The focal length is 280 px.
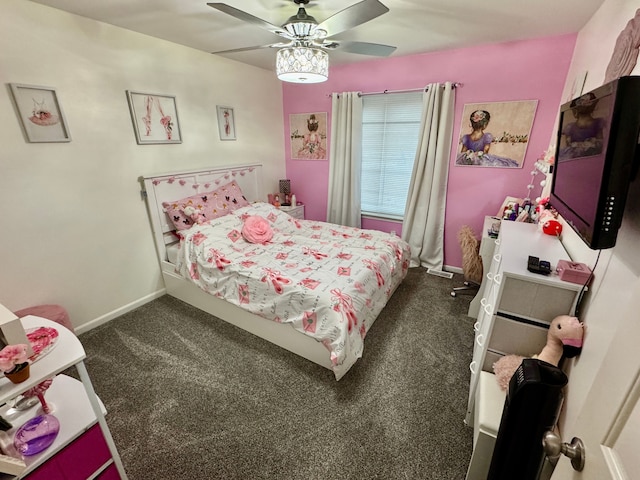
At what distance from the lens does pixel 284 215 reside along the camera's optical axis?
3318 millimetres

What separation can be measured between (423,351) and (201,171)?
2.75 meters

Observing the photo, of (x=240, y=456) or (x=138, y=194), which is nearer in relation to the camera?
(x=240, y=456)

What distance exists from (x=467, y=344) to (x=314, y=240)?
5.35 feet

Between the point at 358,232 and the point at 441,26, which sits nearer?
the point at 441,26

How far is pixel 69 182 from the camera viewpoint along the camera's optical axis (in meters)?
2.19

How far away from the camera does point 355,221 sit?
155 inches

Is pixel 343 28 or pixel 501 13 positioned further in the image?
pixel 501 13

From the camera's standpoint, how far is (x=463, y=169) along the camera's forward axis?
317 centimetres

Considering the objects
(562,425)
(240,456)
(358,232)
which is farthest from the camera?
(358,232)

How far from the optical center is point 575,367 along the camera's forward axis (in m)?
1.15

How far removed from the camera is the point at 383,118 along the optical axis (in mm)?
3506

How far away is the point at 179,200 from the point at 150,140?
598mm

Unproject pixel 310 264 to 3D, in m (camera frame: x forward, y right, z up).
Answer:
(2.37, -0.08, -0.20)

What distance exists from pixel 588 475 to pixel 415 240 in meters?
3.12

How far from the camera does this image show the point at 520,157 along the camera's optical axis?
286 centimetres

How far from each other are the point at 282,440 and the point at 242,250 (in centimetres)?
154

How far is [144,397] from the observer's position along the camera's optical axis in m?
1.81

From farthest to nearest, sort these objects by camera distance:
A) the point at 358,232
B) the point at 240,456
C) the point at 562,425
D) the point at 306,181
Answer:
1. the point at 306,181
2. the point at 358,232
3. the point at 240,456
4. the point at 562,425

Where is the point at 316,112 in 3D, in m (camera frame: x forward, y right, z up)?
(3.85, -0.05, 1.73)

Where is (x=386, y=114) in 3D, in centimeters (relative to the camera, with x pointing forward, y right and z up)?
(347, 81, 154)

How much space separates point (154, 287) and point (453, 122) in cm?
363

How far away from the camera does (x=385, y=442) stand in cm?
154
